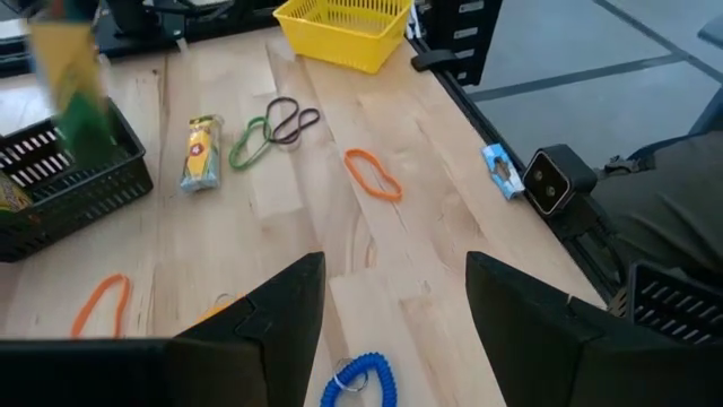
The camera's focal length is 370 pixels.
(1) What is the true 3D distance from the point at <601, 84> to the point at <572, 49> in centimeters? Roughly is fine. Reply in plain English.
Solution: The point at <601, 84> and the point at <572, 49> sit about 32 cm from each other.
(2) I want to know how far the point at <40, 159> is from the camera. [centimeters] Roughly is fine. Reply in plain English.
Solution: The point at <40, 159> appears at a camera distance of 36 cm.
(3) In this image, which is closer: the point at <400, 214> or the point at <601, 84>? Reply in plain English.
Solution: Out of the point at <400, 214> and the point at <601, 84>, closest to the camera is the point at <400, 214>.
